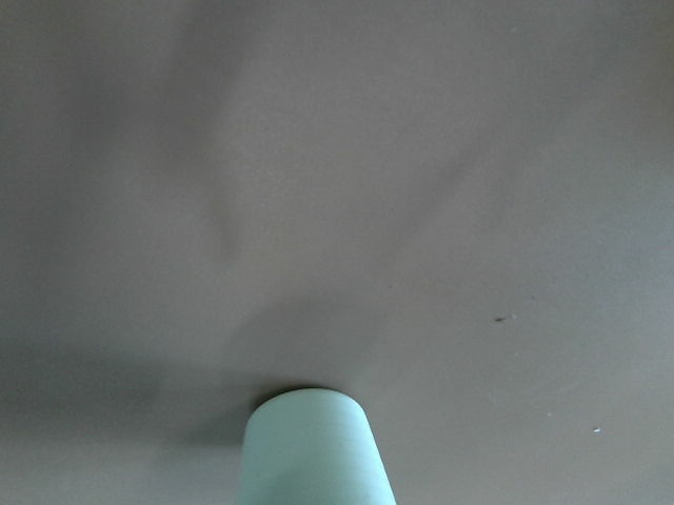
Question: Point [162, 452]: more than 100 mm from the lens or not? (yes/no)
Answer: Yes.

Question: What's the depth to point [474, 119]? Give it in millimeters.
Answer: 150

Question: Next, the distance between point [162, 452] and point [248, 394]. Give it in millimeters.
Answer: 63

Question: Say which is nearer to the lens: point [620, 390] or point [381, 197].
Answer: point [381, 197]

